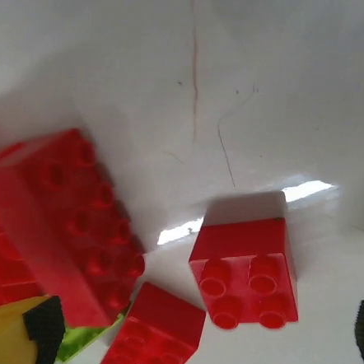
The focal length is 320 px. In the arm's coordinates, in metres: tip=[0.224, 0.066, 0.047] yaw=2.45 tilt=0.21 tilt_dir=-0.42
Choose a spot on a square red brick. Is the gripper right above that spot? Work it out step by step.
Square red brick: pixel (245, 276)
Going straight down, the gripper lands at: (216, 284)
Offset right in the image: about 0.009 m
Offset up in the image: about 0.002 m
Image right, in the arm's axes = (cos(yaw), sin(yaw)) = (cos(2.45), sin(2.45)) = (-0.770, 0.638)
Image up, in the arm's axes = (-sin(yaw), cos(yaw)) = (-0.638, -0.770)
Move = offset right * image right + offset up * image up = 0.009 * (-0.770, 0.638) + 0.002 * (-0.638, -0.770) = (-0.008, 0.004) m
New position = tip + move = (0.224, 0.066) + (-0.008, 0.004) = (0.216, 0.070) m
Distance to move = sqrt((-0.008)^2 + 0.004^2) = 0.009 m
Lined up (within 0.02 m)? 0.009 < 0.02, so yes
